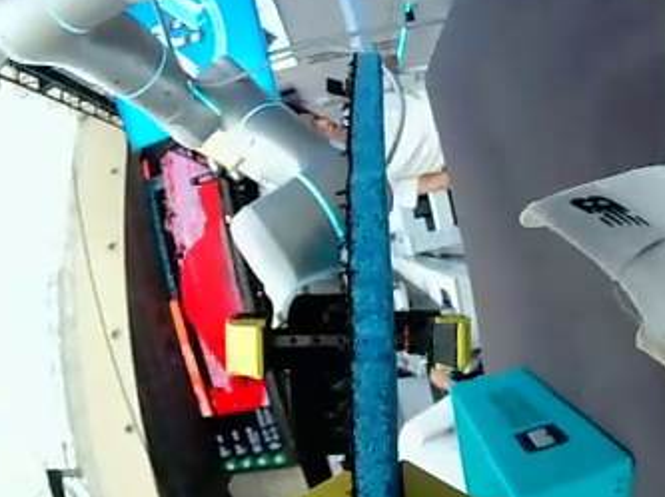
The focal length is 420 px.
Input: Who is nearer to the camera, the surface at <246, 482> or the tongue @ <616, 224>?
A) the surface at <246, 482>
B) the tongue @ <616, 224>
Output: B)
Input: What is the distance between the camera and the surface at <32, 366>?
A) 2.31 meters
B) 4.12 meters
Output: B)
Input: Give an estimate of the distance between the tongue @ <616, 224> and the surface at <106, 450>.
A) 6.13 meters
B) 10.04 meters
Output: A)
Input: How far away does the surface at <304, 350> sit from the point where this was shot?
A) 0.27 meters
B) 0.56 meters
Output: A)
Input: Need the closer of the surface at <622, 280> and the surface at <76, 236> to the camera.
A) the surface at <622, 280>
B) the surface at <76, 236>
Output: A)
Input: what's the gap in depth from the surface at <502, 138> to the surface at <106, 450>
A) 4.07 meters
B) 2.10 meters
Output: A)
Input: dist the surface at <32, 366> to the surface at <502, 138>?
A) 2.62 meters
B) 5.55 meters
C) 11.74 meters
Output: B)
